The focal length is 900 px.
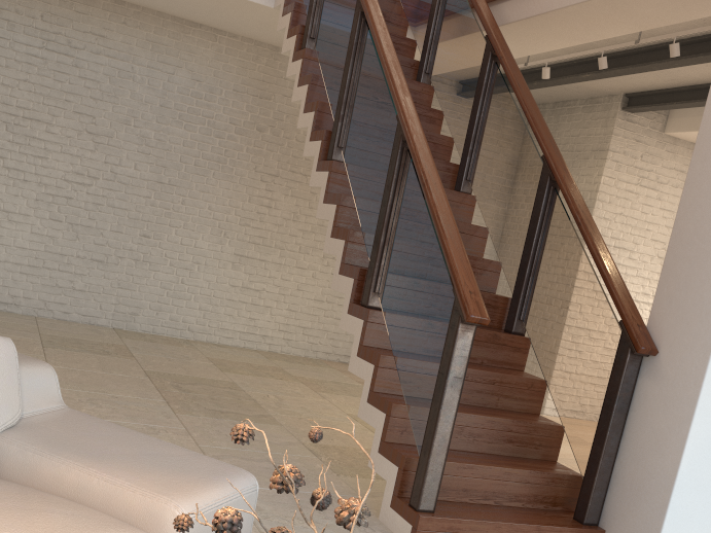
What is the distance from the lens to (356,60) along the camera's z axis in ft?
18.4

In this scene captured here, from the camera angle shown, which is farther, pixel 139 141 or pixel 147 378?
pixel 139 141

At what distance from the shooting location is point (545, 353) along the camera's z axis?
4.75 m

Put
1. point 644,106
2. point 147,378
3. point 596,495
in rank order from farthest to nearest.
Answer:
point 644,106, point 147,378, point 596,495

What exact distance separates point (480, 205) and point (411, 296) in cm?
160

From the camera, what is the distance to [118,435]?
2.70m

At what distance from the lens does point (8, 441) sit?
2.55 m

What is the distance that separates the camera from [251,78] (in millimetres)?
8878

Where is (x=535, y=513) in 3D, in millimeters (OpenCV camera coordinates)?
(861, 1170, 4135)

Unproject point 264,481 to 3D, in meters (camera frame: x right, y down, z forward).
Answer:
(-0.45, 1.06, 4.36)

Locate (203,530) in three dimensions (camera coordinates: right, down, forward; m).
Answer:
(-0.41, 0.70, 2.32)

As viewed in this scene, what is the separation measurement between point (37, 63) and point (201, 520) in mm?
6773

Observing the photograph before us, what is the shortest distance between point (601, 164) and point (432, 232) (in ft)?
15.8

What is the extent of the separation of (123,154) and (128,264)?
0.99 m

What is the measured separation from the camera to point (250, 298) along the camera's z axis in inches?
356

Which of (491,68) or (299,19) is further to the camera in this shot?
(299,19)

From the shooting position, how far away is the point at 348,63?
222 inches

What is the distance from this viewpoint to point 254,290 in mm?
9058

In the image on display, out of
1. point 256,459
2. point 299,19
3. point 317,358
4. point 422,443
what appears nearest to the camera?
point 422,443

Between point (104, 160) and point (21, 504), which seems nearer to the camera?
point (21, 504)

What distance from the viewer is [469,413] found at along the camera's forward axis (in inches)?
171

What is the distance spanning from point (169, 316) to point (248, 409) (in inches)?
116

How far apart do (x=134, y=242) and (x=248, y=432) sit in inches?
297
